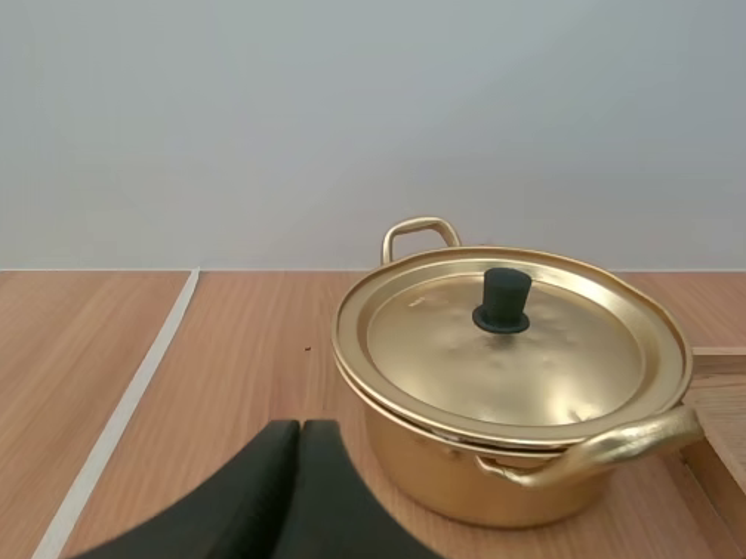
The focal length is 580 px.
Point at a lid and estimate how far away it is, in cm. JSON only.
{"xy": [509, 348], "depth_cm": 26.5}
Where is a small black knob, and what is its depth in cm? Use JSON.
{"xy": [499, 314], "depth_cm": 27.4}
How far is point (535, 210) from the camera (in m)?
0.467
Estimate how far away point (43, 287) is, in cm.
47.4
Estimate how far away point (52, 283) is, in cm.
47.9
